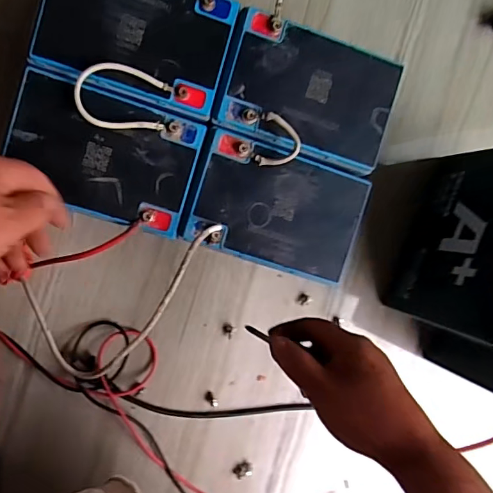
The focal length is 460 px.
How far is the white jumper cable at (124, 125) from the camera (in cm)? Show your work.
Edge pixels: (74, 84), (172, 91)
Actual size ≈ 7.7 cm
Size in pixels = √((172 - 74)² + (91 - 84)²) = 98 px
Distance from the camera = focal length × actual size / size in pixels = 460 × 7.7 / 98 = 36.1 cm
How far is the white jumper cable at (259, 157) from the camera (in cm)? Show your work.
Edge pixels: (288, 123), (257, 164)
Actual size ≈ 4.3 cm
Size in pixels = √((288 - 257)² + (164 - 123)²) = 51 px
Distance from the camera = focal length × actual size / size in pixels = 460 × 4.3 / 51 = 38.8 cm
